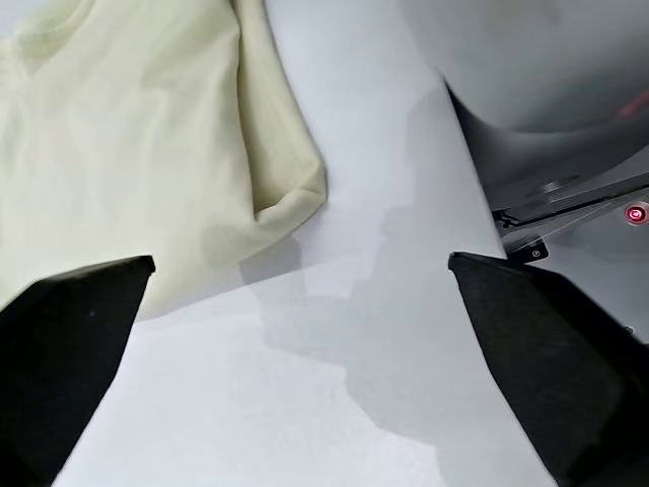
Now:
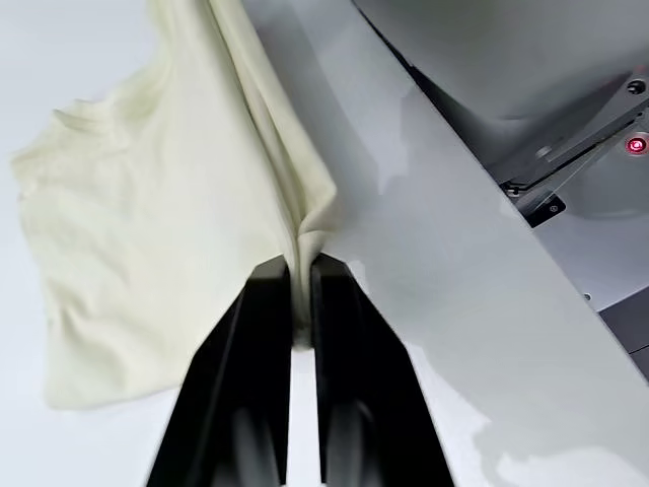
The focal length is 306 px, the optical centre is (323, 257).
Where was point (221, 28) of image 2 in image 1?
out of view
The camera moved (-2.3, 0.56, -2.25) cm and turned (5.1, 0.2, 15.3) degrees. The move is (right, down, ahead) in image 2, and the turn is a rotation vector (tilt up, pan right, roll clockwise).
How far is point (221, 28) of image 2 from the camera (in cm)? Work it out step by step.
Same point in image 1: out of view, so can't triangulate
Depth ~ 12.7 cm
